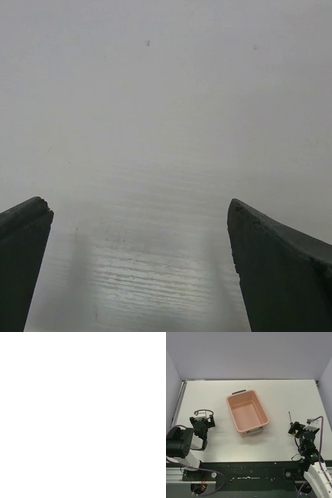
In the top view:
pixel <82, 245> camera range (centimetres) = 18
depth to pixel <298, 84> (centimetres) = 24
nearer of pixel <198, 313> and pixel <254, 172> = pixel <198, 313>
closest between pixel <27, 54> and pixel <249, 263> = pixel <249, 263>
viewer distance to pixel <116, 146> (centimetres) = 21
